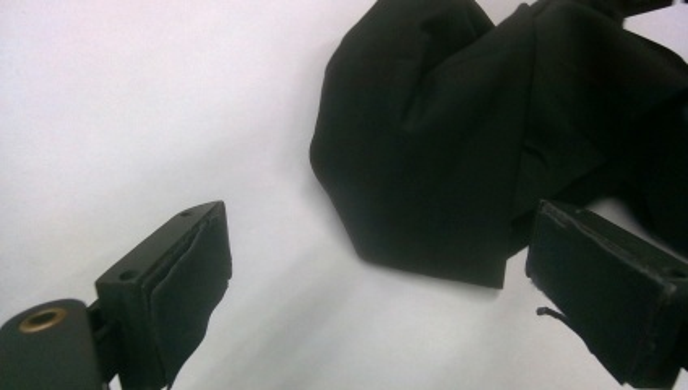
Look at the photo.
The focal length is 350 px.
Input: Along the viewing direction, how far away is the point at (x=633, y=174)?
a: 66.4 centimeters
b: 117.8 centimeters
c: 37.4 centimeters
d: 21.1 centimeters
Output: d
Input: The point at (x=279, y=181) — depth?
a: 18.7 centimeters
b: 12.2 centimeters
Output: a
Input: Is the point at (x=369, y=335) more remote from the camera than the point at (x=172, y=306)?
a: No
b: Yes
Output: b
